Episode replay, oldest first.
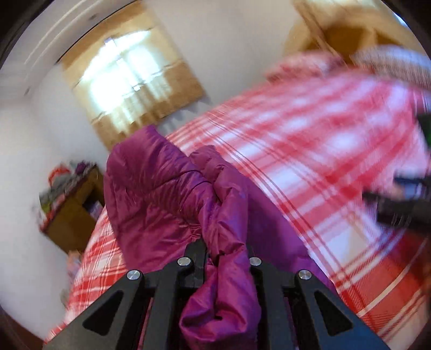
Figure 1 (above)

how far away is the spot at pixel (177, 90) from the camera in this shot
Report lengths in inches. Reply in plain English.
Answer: Looks like 70.5 inches.
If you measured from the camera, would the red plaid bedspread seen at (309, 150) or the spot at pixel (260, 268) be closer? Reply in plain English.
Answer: The spot at pixel (260, 268) is closer.
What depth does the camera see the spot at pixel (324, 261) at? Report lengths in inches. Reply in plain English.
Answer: It's 4.9 inches away.
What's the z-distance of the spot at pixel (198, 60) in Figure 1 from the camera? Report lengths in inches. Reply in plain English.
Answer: I'd estimate 65.9 inches.
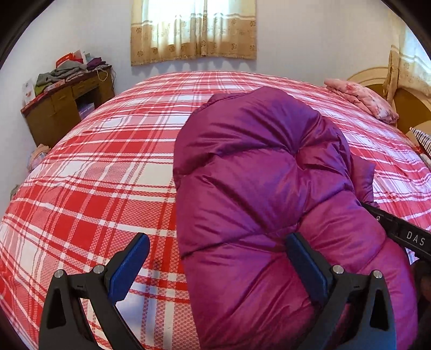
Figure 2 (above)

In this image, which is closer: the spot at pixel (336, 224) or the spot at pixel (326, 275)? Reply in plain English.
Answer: The spot at pixel (326, 275), by the look of it.
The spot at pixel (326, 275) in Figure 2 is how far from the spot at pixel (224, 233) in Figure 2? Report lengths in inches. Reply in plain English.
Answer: Just about 2.4 inches.
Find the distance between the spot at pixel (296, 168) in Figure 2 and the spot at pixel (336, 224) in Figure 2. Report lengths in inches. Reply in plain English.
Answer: 2.2 inches
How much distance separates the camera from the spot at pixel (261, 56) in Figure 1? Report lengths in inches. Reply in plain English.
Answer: Somewhere near 67.7 inches.
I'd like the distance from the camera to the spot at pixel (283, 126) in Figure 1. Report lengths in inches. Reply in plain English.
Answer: Around 15.6 inches.
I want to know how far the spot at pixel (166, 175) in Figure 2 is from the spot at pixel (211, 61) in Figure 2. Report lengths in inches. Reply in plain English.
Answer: They're about 79.9 inches apart.
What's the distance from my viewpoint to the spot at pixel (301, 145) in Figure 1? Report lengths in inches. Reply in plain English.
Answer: 11.6 inches, roughly.
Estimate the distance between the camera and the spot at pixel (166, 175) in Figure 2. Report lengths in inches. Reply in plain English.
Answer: About 8.0 inches.
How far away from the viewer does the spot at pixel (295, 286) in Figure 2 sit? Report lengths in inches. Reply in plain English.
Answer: It's 2.9 inches away.
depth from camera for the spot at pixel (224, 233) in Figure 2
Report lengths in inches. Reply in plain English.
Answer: Somewhere near 3.6 inches.
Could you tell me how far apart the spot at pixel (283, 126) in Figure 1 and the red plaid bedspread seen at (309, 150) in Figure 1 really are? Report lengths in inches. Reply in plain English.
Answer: My estimate is 6.0 inches.
